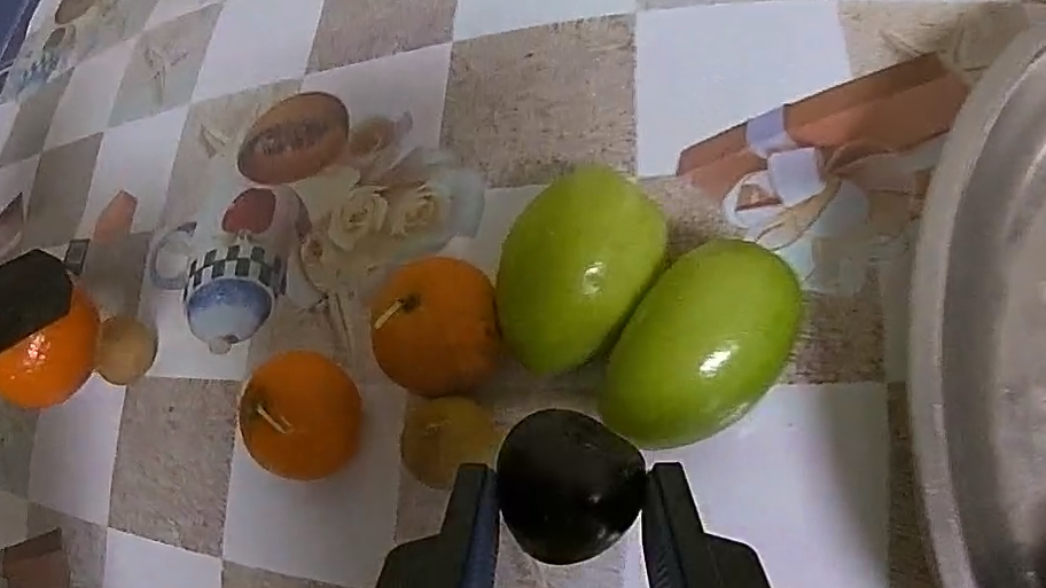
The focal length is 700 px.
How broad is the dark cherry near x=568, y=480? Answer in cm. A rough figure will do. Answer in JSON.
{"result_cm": 3}

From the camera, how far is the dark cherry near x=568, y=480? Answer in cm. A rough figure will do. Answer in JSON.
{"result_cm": 12}

